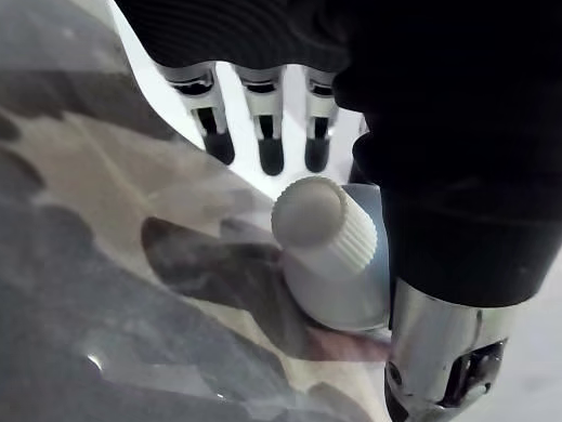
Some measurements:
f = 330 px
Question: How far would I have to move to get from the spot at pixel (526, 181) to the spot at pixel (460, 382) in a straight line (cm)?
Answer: 11.1

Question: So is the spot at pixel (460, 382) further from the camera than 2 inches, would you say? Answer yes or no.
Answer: yes

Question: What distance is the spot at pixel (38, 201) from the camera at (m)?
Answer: 0.153

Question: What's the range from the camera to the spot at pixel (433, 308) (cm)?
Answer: 9.9

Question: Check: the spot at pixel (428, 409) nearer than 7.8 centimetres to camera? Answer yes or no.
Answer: no

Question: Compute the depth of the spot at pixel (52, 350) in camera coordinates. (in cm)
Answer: 12.8

